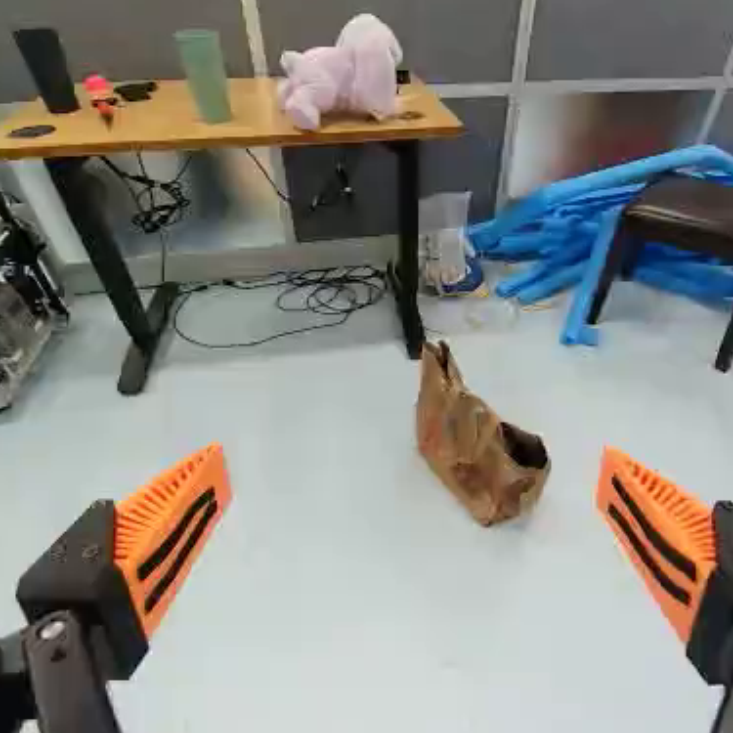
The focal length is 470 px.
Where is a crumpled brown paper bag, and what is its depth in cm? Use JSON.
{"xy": [475, 444], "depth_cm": 102.0}
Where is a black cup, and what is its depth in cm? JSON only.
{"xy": [43, 69], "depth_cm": 105.3}
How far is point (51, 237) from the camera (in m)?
1.681
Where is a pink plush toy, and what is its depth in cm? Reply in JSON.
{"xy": [341, 73], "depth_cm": 102.6}
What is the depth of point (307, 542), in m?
1.059
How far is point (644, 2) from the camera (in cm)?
159.5
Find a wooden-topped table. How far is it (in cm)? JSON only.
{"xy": [163, 126], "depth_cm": 104.2}
